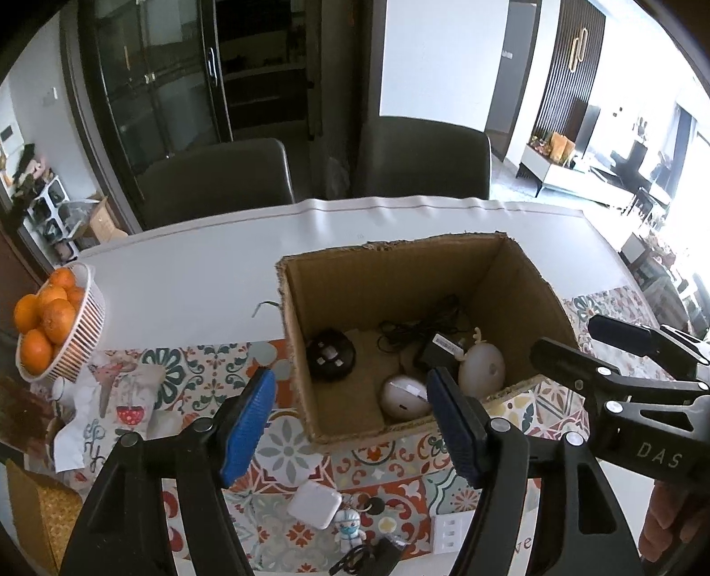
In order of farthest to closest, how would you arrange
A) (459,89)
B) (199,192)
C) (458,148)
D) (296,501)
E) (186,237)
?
(459,89), (458,148), (199,192), (186,237), (296,501)

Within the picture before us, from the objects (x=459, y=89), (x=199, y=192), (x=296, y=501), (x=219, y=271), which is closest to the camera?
(x=296, y=501)

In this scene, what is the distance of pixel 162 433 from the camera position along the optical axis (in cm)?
24.7

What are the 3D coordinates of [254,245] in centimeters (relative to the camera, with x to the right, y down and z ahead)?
(-17.4, -7.6, 45.4)

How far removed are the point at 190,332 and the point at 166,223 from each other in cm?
34.9

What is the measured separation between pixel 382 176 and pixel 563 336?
60.8 centimetres

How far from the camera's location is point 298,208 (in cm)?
51.7

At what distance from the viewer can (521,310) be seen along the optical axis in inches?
10.09

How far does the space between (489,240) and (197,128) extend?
146.7 cm

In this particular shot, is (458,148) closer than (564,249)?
No

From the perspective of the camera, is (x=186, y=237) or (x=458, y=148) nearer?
(x=186, y=237)

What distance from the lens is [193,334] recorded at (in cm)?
34.0

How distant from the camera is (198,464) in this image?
53 mm

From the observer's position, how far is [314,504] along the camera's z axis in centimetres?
20.0

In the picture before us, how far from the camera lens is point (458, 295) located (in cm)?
32.3

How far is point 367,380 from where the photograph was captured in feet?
0.991

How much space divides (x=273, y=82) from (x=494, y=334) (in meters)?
3.226

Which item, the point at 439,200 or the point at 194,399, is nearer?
the point at 194,399

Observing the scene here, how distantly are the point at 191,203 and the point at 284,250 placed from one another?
0.285 meters

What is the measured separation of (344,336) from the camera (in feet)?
1.014

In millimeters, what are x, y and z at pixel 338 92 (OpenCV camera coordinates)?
(-83, -1032, 1180)

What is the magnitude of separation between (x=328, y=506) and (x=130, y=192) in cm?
186.3

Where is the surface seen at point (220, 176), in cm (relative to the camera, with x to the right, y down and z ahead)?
(-28.4, -24.1, 50.3)
